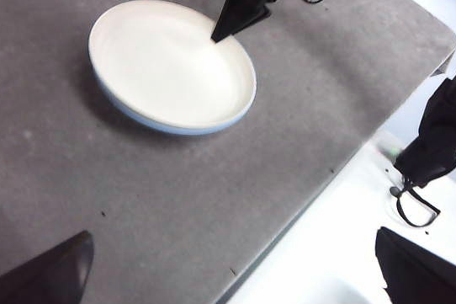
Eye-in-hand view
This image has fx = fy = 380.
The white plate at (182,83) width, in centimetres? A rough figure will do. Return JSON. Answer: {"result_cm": 23}
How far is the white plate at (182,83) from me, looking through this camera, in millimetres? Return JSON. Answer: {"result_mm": 540}
